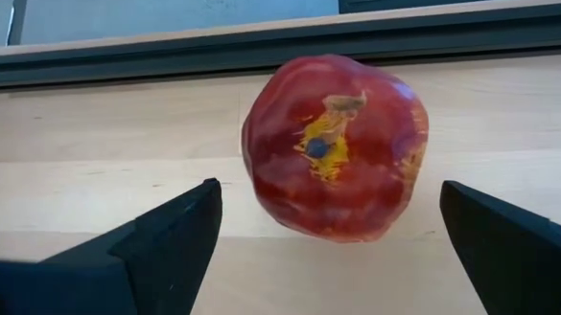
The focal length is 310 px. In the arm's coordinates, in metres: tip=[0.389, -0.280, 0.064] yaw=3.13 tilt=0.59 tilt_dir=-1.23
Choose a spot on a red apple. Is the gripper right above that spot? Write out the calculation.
Red apple: pixel (334, 147)
Spot straight below the gripper: (333, 195)
Offset right in the picture ≈ 0.002 m
Offset up in the picture ≈ 0.015 m
Picture right, in the arm's axes = (cos(yaw), sin(yaw)) = (cos(3.13), sin(3.13)) = (-1.000, 0.012)
Picture up, in the arm's axes = (-sin(yaw), cos(yaw)) = (-0.012, -1.000)
Move = offset right * picture right + offset up * picture up = 0.002 * (-1.000, 0.012) + 0.015 * (-0.012, -1.000) = (-0.002, -0.015) m
Goal = tip + move = (0.389, -0.280) + (-0.002, -0.015) = (0.387, -0.295) m
Distance to move = sqrt((-0.002)^2 + (-0.015)^2) = 0.015 m
Lined up (within 0.02 m)? 0.015 < 0.02, so yes
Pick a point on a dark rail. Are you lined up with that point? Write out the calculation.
Dark rail: pixel (286, 41)
Spot straight below the gripper: (333, 195)
Offset right in the picture ≈ -0.034 m
Offset up in the picture ≈ 0.093 m
Picture right, in the arm's axes = (cos(yaw), sin(yaw)) = (cos(3.13), sin(3.13)) = (-1.000, 0.012)
Picture up, in the arm's axes = (-sin(yaw), cos(yaw)) = (-0.012, -1.000)
Move = offset right * picture right + offset up * picture up = -0.034 * (-1.000, 0.012) + 0.093 * (-0.012, -1.000) = (0.033, -0.093) m
Goal = tip + move = (0.389, -0.280) + (0.033, -0.093) = (0.422, -0.373) m
Distance to move = sqrt(0.033^2 + (-0.093)^2) = 0.099 m
Lined up (within 0.02 m)? 0.099 >= 0.02, so no
